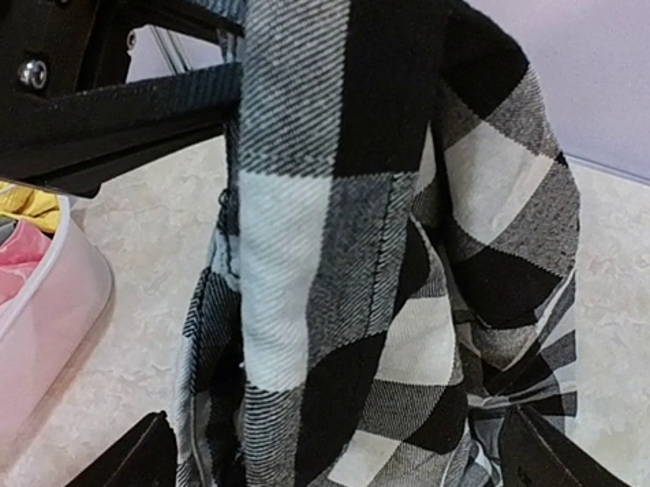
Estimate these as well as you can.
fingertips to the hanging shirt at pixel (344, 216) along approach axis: 8 mm
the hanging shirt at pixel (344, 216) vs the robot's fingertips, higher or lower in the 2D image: Higher
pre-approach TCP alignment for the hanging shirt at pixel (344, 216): Right: 1 mm, up: 51 mm
